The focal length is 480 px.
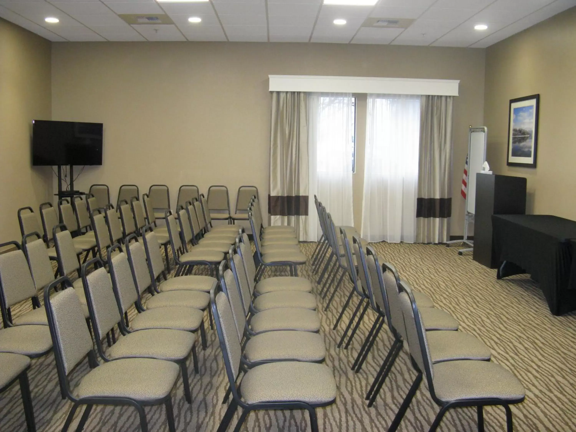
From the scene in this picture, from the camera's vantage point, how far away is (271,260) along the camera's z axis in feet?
16.0

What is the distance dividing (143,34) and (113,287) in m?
5.66

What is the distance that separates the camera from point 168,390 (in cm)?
225

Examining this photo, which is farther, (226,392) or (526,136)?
(526,136)

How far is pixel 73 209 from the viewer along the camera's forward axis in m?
6.52

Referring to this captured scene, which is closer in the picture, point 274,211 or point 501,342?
point 501,342

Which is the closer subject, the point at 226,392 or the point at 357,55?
the point at 226,392

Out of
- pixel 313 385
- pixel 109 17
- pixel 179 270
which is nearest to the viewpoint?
pixel 313 385

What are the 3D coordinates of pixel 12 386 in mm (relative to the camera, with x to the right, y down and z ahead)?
(-1844, 1146, 3240)

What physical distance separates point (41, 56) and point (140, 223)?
140 inches

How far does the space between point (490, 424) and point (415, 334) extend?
1.08 m

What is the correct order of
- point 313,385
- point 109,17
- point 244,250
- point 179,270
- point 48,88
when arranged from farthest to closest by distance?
1. point 48,88
2. point 109,17
3. point 179,270
4. point 244,250
5. point 313,385

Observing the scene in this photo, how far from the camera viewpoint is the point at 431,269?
6.67 m

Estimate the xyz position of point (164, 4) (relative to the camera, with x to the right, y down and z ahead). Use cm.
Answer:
(-154, -264, 603)

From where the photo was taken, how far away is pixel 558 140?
6.41 m

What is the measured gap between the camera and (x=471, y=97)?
8461mm

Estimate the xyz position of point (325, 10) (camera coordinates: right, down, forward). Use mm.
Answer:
(486, -2644, 6223)

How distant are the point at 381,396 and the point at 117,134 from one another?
6.72 meters

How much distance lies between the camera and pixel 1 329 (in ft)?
9.92

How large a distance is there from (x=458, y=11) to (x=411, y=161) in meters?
2.78

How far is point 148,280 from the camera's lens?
12.1ft

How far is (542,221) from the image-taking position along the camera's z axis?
583 centimetres

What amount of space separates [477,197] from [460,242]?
1.76m
